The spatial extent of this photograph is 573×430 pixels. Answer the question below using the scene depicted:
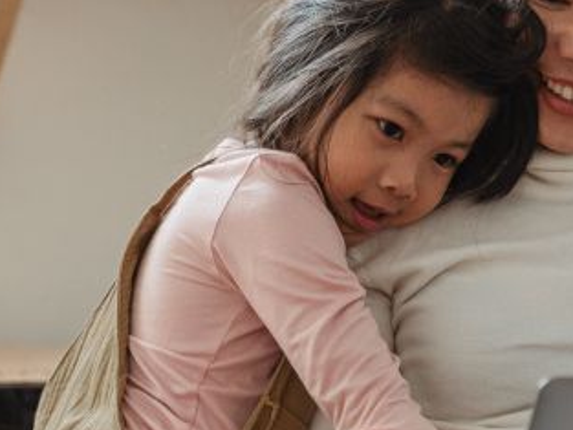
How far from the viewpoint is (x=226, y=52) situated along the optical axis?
9.61ft

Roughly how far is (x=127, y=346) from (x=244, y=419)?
98 mm

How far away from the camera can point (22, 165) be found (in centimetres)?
283

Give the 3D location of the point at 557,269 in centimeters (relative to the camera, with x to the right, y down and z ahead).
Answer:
(19, 4, 134)

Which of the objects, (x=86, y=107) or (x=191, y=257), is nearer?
(x=191, y=257)

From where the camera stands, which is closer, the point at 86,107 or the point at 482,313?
the point at 482,313

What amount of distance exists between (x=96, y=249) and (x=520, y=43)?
5.32 ft

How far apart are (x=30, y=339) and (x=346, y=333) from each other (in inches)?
65.6

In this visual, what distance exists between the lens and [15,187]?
2.83m

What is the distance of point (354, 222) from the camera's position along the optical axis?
1362mm

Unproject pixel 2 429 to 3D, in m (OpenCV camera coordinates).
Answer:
(-0.36, 0.27, 2.41)

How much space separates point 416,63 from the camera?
1.31 meters

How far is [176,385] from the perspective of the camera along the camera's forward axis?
1307 millimetres

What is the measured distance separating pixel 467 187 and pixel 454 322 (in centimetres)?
11

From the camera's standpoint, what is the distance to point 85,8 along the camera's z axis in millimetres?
2849

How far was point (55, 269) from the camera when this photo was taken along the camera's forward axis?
2855 millimetres

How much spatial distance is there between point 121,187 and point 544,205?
5.16 ft

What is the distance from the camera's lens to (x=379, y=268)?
1.37m

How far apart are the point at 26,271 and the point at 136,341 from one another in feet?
5.01

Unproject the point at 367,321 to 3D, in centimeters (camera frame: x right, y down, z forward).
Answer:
(5, 7, 126)

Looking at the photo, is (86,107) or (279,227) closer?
(279,227)
